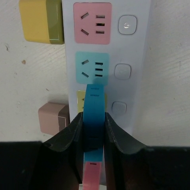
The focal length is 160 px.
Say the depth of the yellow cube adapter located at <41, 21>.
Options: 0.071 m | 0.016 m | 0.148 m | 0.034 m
0.148 m
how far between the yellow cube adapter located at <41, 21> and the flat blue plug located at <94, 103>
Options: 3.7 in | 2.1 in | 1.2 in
3.7 in
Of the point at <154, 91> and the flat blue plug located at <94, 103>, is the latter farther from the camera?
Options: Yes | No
No
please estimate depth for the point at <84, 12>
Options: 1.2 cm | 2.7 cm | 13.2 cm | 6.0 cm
13.2 cm
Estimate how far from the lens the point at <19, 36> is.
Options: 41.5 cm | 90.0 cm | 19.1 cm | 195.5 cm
19.1 cm
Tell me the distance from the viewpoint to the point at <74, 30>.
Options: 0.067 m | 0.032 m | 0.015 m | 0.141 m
0.141 m
